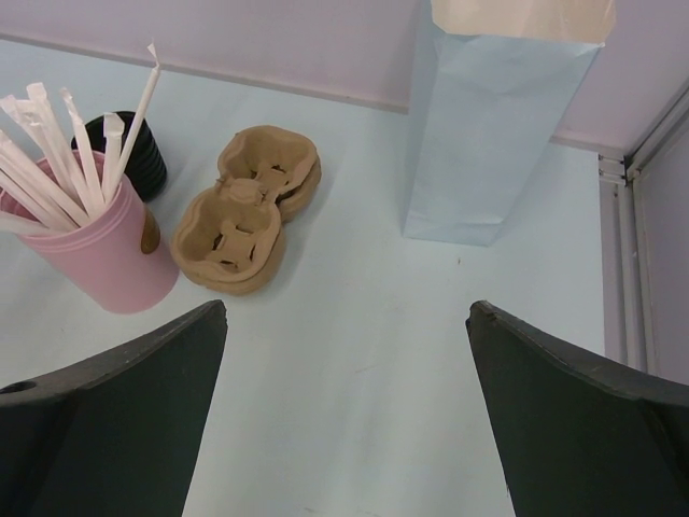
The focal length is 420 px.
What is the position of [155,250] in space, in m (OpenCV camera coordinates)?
(-0.207, -0.012, 0.446)

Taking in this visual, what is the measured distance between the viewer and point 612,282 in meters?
0.519

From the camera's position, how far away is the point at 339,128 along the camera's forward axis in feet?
2.056

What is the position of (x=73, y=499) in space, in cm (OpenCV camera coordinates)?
(-4.7, 4.1, 7.2)

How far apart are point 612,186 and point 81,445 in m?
0.690

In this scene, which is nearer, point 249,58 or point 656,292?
point 656,292

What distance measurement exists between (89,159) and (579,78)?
16.90 inches

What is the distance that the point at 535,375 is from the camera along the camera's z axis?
0.316ft

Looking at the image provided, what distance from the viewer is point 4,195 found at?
1.226ft

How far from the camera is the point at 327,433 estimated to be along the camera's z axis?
41.6 cm

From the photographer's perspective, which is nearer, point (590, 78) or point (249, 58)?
point (590, 78)

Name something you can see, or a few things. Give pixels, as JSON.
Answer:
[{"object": "black lids", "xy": [135, 151]}]

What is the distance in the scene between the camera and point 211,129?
62.5cm

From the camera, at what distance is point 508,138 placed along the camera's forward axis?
0.372m

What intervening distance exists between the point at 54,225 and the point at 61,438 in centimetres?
41.4

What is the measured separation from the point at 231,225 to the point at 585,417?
44.8 centimetres

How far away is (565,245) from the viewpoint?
52.7cm

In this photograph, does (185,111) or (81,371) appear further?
(185,111)
